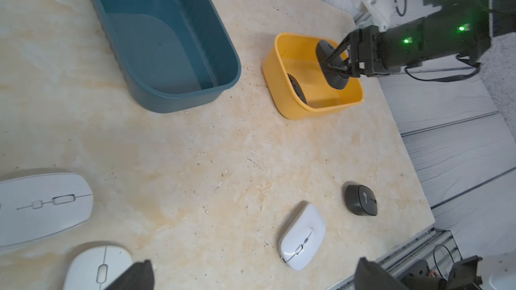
1. Which way, and how far, should the hand shift sideways to be centered on the blue storage box at <166, 33>? (Unit: cm) No need to be exact.
13 cm to the left, more or less.
2. How far forward along the gripper's pointing direction does the white mouse at <303, 237> sit relative to the gripper's fingertips? (Unit: cm) No need to be exact.
I'd say 18 cm.
3. how much left or right till im lined up with the white mouse at <303, 237>
(Unit: cm) No need to be exact.
Something like 9 cm to the right.
4. Give me the range from the camera to the blue storage box at <166, 33>. (Unit: cm) No need to be exact.
36 cm or so.
